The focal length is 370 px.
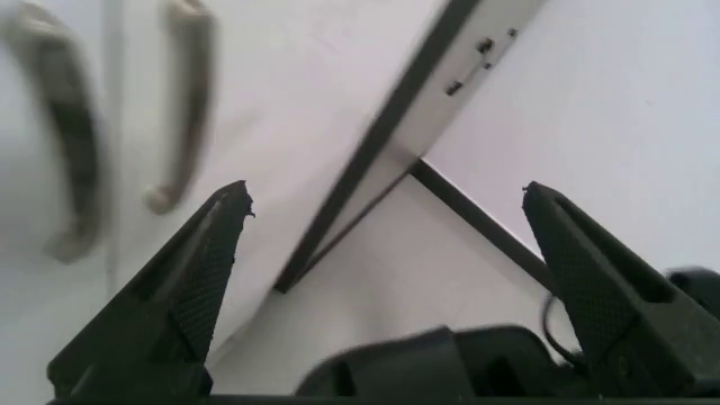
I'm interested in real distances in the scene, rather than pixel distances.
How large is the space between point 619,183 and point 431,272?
656 mm

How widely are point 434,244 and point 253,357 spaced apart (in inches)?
28.34

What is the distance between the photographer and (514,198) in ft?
4.30

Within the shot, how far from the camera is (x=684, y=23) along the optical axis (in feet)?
2.96

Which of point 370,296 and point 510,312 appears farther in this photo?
point 510,312

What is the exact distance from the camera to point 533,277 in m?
1.41

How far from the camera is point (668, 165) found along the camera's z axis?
1.06 m

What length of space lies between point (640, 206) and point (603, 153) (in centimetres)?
21.4

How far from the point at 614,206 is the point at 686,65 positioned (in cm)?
43.7

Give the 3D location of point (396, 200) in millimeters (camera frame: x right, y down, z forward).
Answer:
(133, -23, 1268)

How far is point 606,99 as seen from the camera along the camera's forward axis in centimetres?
104.7

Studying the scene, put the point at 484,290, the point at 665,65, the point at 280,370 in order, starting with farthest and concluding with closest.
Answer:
the point at 484,290, the point at 665,65, the point at 280,370

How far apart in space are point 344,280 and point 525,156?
74.9 centimetres

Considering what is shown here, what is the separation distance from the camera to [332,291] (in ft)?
3.04

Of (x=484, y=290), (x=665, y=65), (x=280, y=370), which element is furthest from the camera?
(x=484, y=290)

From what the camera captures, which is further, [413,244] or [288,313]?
[413,244]

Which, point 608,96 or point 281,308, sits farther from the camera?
point 608,96

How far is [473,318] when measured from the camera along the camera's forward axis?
1.14 meters

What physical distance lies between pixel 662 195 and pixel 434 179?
70.5 centimetres

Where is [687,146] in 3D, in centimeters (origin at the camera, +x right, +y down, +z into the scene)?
(93.4, -17.1, 101.7)

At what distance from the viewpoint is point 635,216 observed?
1163 mm

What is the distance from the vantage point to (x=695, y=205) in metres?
1.08

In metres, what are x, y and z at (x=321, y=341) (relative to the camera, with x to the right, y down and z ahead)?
(-0.085, 0.307, 0.835)
